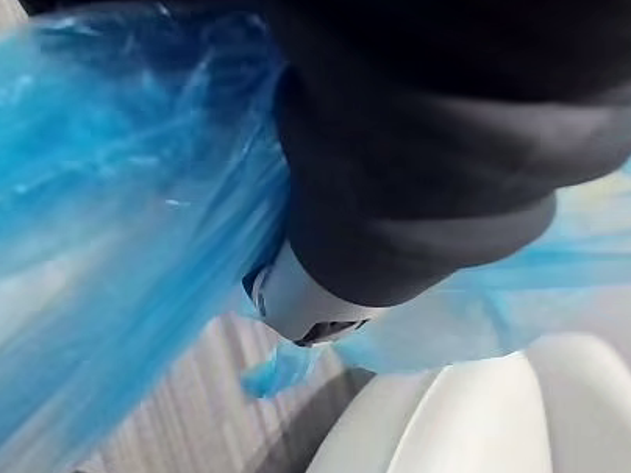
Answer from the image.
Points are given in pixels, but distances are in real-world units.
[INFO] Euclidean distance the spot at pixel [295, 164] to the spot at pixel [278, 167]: 1.6 cm
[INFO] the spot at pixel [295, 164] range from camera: 7.2 cm
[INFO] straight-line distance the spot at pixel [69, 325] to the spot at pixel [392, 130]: 7.6 cm
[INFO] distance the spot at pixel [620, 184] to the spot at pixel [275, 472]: 86.9 cm
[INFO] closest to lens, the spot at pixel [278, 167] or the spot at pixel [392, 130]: the spot at pixel [392, 130]
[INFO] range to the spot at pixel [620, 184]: 11.1 cm
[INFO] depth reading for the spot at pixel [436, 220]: 6.8 cm
